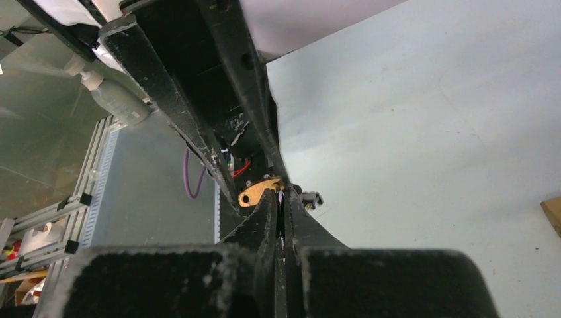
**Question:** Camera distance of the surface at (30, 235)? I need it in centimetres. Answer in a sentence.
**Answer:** Looking through the camera, the surface at (30, 235) is about 72.0 centimetres away.

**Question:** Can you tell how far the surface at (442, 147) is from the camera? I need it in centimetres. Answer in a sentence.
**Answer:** In this image, the depth of the surface at (442, 147) is roughly 43.0 centimetres.

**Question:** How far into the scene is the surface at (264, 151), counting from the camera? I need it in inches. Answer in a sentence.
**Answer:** From where the picture was taken, the surface at (264, 151) is about 7.0 inches away.

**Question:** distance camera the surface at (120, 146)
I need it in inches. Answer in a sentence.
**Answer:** From where the picture was taken, the surface at (120, 146) is about 31.0 inches away.

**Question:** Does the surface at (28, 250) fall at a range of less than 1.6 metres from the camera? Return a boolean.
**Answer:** true

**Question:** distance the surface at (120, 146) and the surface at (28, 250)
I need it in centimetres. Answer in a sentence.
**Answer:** The direct distance between the surface at (120, 146) and the surface at (28, 250) works out to 32.2 centimetres.

